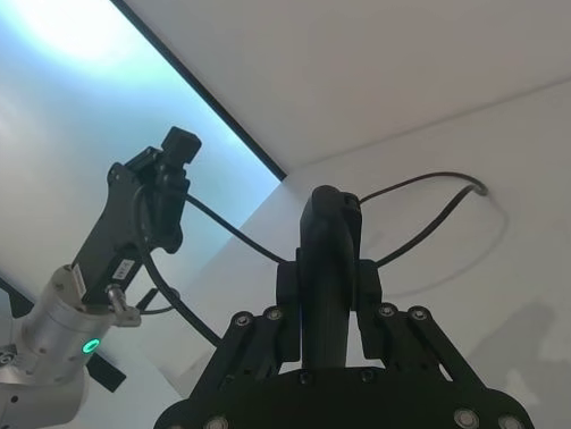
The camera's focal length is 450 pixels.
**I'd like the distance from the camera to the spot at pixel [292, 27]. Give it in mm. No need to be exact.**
610 millimeters

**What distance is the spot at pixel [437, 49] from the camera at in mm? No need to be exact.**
486 millimeters

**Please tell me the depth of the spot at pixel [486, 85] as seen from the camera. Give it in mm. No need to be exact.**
483 millimeters

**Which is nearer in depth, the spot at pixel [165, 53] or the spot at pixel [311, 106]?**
the spot at pixel [311, 106]

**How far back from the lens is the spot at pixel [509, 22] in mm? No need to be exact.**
418 millimeters

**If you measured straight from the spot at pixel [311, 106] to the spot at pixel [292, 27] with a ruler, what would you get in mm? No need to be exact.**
147 millimeters

